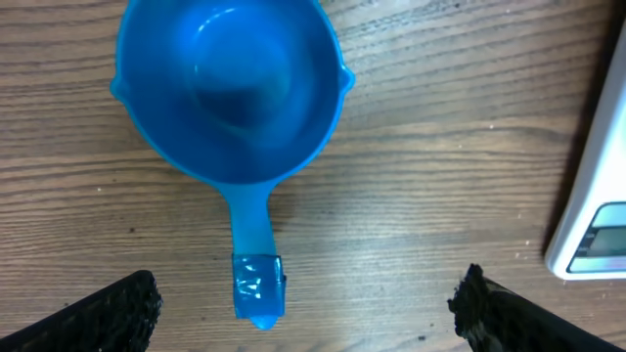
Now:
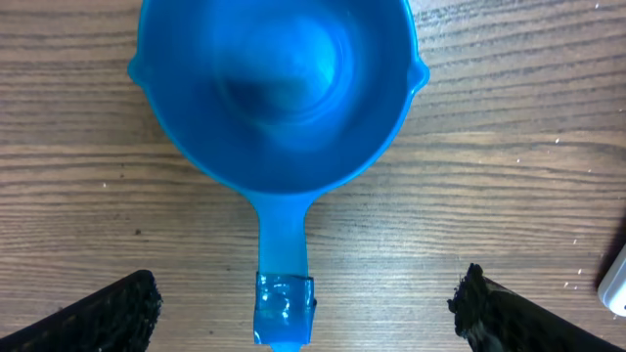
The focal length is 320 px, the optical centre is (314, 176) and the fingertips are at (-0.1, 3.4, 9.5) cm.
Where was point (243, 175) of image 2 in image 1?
[214, 171]
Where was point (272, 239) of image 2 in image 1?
[242, 224]
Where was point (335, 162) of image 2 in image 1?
[292, 155]
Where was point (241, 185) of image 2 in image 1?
[213, 178]
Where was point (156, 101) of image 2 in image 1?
[136, 113]
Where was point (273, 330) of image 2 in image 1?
[250, 304]
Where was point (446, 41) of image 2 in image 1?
[384, 47]
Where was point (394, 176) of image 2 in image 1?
[353, 166]
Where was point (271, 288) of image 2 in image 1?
[244, 267]
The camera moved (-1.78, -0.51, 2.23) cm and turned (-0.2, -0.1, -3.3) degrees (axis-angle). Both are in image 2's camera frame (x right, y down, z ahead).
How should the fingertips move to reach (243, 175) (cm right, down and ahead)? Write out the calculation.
In image 1: (214, 171)
Lens distortion: small
Without the rotation = (214, 171) rotated by (0.2, 0.1, 3.3) degrees = (215, 164)
Shift in x = 215 − 243 = -28 px
Pixels from centre = 215 − 314 = -99 px
Depth = (focal length × move right − pixels from centre × move ahead) / shift = (320 × (-1.78) − (-99) × 2.23) / (-28) = (-569.6 − (-220.77)) / (-28) = -348.83 / (-28) = 12.5 cm
Right of the camera = (x − centre x) × depth / focal length = (243 − 314) × 12.5 / 320 = -2.8 cm
Down from the camera = (y − centre y) × depth / focal length = (175 − 176) × 12.5 / 320 = 0.0 cm
From the fingertips = (right, down, depth) − fingertips = (-2.8, 0.0, 12.5) − (-0.1, 3.4, 9.5) = (-2.7, -3.4, 3.0) cm
Between the fingers? no
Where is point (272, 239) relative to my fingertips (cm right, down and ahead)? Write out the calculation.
In image 1: (242, 224)
Lens distortion: small
Without the rotation = (242, 224) rotated by (0.2, 0.1, 3.3) degrees = (240, 219)
Shift in x = 240 − 272 = -32 px
Pixels from centre = 240 − 314 = -74 px
Depth = (focal length × move right − pixels from centre × move ahead) / shift = (320 × (-1.78) − (-74) × 2.23) / (-32) = (-569.6 − (-165.02)) / (-32) = -404.58 / (-32) = 12.6 cm
Right of the camera = (x − centre x) × depth / focal length = (272 − 314) × 12.6 / 320 = -1.7 cm
Down from the camera = (y − centre y) × depth / focal length = (239 − 176) × 12.6 / 320 = 2.5 cm
From the fingertips = (right, down, depth) − fingertips = (-1.7, 2.5, 12.6) − (-0.1, 3.4, 9.5) = (-1.6, -0.9, 3.1) cm
Between the fingers? no
